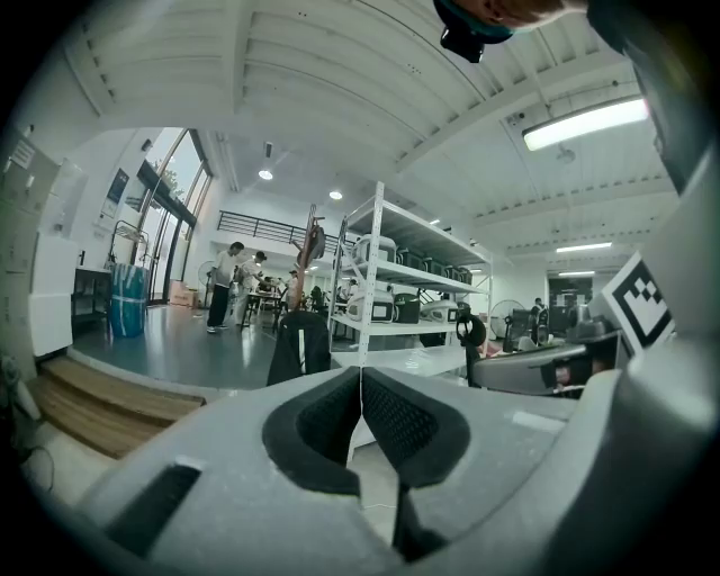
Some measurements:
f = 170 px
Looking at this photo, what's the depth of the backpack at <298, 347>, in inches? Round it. The depth of the backpack at <298, 347> is 32 in.
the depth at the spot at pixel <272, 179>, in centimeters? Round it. The estimated depth of the spot at pixel <272, 179> from the camera is 515 cm.
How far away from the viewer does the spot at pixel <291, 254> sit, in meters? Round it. From the viewpoint of this photo, the spot at pixel <291, 254> is 6.37 m away.
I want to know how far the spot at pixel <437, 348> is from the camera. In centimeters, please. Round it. From the viewpoint of this photo, the spot at pixel <437, 348> is 219 cm away.
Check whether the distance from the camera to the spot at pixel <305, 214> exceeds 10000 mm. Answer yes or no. No
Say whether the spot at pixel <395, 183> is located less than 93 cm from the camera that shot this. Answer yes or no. No
